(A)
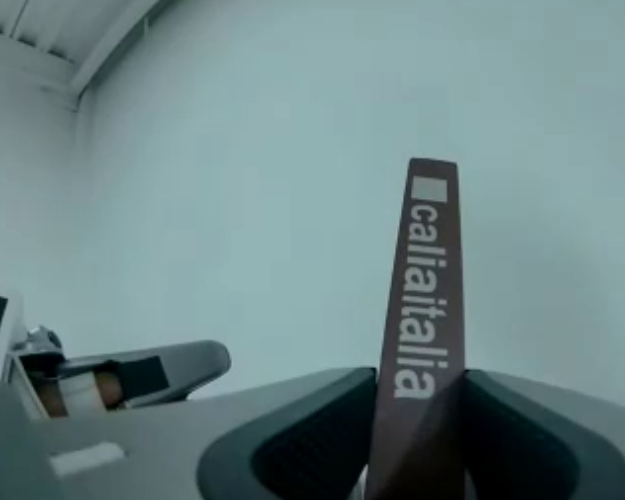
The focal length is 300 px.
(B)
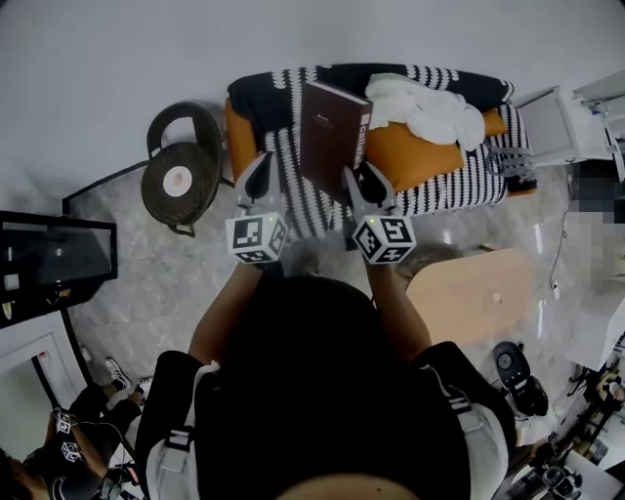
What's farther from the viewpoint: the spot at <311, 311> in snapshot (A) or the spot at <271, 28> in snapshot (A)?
The spot at <271, 28> in snapshot (A)
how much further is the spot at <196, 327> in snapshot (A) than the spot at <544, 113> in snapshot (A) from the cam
Around 23.7 inches
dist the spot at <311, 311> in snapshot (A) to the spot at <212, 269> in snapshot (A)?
Around 15.5 inches
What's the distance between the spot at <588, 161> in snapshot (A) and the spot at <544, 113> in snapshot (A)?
Around 5.5 inches
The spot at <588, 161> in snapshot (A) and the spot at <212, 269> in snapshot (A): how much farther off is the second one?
Around 23.5 inches
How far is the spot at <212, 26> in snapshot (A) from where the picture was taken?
Around 43.7 inches
